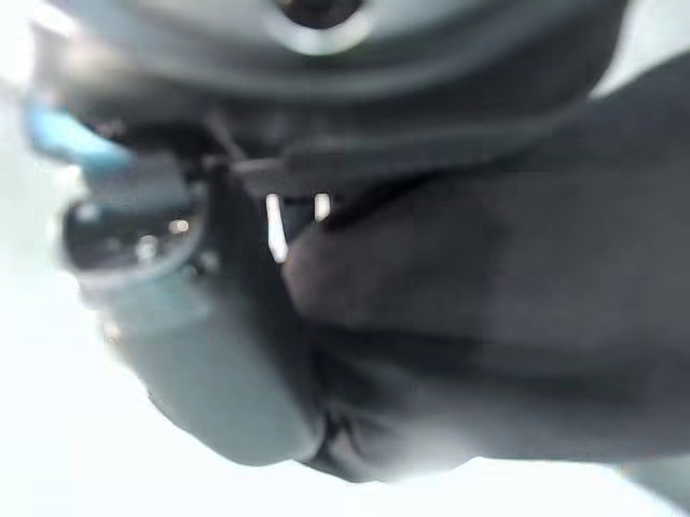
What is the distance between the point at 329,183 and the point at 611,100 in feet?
0.245

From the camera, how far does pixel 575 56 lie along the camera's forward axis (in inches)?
2.29

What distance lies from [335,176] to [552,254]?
5.5 centimetres

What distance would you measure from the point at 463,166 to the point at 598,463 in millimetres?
78

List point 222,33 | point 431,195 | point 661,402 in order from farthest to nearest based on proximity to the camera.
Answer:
point 431,195 > point 661,402 > point 222,33

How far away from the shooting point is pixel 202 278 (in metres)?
0.055

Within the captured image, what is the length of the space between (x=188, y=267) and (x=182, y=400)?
3.3 cm

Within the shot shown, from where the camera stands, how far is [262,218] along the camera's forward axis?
6.9cm

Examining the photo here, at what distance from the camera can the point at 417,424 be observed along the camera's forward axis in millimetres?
79

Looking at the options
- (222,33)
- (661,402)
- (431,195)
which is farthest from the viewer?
(431,195)

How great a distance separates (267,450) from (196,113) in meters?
0.075

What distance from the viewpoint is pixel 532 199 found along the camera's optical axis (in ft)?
0.271

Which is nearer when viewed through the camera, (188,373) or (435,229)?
(188,373)

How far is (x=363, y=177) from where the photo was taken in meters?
0.082

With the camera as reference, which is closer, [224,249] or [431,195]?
[224,249]

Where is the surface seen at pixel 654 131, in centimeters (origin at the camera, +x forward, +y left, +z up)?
(7.7, -7.4, 3.3)

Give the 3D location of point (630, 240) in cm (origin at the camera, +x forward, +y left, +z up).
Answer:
(7.4, -6.5, 0.6)

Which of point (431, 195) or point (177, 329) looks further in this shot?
point (431, 195)

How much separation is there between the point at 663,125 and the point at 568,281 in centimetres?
4.5

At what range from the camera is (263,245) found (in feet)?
0.214

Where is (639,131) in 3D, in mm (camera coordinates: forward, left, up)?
(78, -72, 33)

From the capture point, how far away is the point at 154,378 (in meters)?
0.066

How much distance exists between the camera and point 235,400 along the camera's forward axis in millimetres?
70
